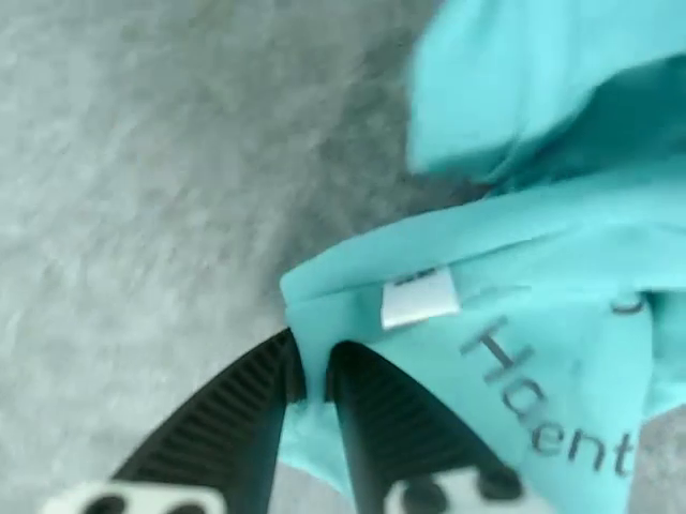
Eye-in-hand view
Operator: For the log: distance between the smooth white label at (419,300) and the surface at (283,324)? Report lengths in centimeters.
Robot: My estimate is 7.4 centimeters.
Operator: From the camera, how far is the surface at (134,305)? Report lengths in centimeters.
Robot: 18.7 centimeters or so.
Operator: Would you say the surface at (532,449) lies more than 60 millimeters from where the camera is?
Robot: Yes
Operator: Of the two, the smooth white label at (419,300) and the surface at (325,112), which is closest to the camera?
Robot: That would be the smooth white label at (419,300).
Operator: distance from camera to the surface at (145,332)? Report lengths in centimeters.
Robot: About 19.0 centimeters.
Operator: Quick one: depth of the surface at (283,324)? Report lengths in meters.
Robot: Maybe 0.185 meters.
